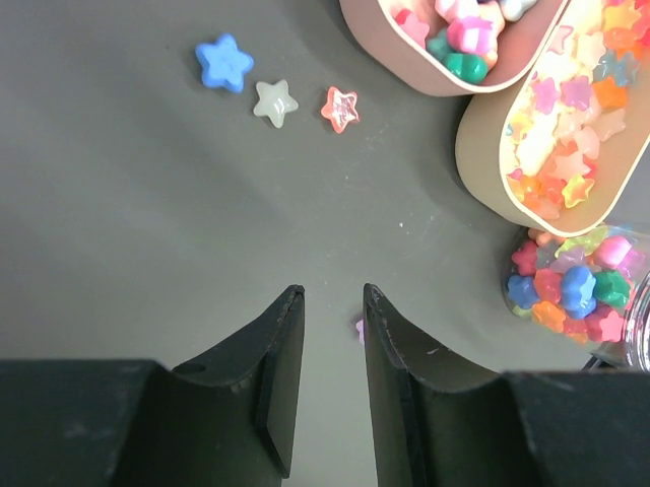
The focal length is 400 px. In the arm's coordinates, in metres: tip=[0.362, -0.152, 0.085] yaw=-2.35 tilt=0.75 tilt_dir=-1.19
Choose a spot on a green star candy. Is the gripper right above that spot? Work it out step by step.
Green star candy: at (612, 288)
Going straight down, the gripper lands at: (289, 256)
Gap right in the picture ≈ 0.183 m
Gap up in the picture ≈ -0.026 m
Picture right, in the arm's axes = (cos(yaw), sin(yaw)) = (cos(-2.35), sin(-2.35)) = (-0.703, -0.711)
Picture up, in the arm's axes = (-sin(yaw), cos(yaw)) = (0.711, -0.703)
Move = gap right · picture right + gap up · picture up = 0.183 · (-0.703, -0.711) + (-0.026) · (0.711, -0.703) = (-0.147, -0.112) m
Goal = tip + move = (0.362, -0.152) + (-0.147, -0.112) = (0.215, -0.264) m
Distance to move = √((-0.147)² + (-0.112)²) = 0.185 m
Lined up (within 0.02 m)? 0.185 ≥ 0.02, so no
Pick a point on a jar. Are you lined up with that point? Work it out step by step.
Jar: at (581, 286)
Going straight down, the gripper lands at: (289, 256)
Gap right in the picture ≈ 0.160 m
Gap up in the picture ≈ -0.022 m
Picture right, in the arm's axes = (cos(yaw), sin(yaw)) = (cos(-2.35), sin(-2.35)) = (-0.703, -0.711)
Picture up, in the arm's axes = (-sin(yaw), cos(yaw)) = (0.711, -0.703)
Move = gap right · picture right + gap up · picture up = 0.160 · (-0.703, -0.711) + (-0.022) · (0.711, -0.703) = (-0.128, -0.098) m
Goal = tip + move = (0.362, -0.152) + (-0.128, -0.098) = (0.234, -0.250) m
Distance to move = √((-0.128)² + (-0.098)²) = 0.161 m
Lined up (within 0.02 m)? 0.161 ≥ 0.02, so no
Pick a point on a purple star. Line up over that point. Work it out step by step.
Purple star: at (576, 90)
Going straight down, the gripper lands at: (289, 256)
Gap right in the picture ≈ 0.183 m
Gap up in the picture ≈ 0.092 m
Picture right, in the arm's axes = (cos(yaw), sin(yaw)) = (cos(-2.35), sin(-2.35)) = (-0.703, -0.711)
Picture up, in the arm's axes = (-sin(yaw), cos(yaw)) = (0.711, -0.703)
Move = gap right · picture right + gap up · picture up = 0.183 · (-0.703, -0.711) + 0.092 · (0.711, -0.703) = (-0.063, -0.195) m
Goal = tip + move = (0.362, -0.152) + (-0.063, -0.195) = (0.299, -0.347) m
Distance to move = √((-0.063)² + (-0.195)²) = 0.205 m
Lined up to begin with (within 0.02 m)? 0.205 ≥ 0.02, so no
